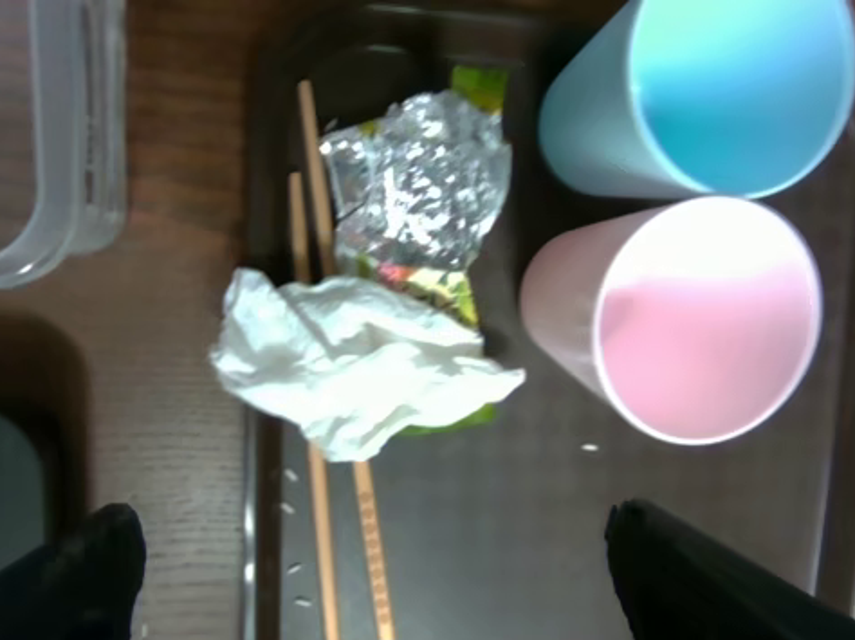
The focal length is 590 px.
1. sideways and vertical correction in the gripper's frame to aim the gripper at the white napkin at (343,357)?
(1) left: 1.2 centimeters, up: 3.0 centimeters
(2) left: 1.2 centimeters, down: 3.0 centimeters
(2) left: 1.2 centimeters, down: 3.0 centimeters
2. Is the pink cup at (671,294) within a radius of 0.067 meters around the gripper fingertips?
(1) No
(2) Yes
(1) No
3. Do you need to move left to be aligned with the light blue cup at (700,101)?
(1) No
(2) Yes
(1) No
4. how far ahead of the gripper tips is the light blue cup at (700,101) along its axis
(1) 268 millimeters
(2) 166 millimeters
(2) 166 millimeters
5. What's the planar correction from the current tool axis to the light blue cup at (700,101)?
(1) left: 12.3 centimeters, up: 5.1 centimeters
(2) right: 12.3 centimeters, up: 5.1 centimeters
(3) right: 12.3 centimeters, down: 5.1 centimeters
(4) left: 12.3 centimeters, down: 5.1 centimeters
(2) right: 12.3 centimeters, up: 5.1 centimeters
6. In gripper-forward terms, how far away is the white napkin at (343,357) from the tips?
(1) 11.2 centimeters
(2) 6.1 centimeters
(1) 11.2 centimeters
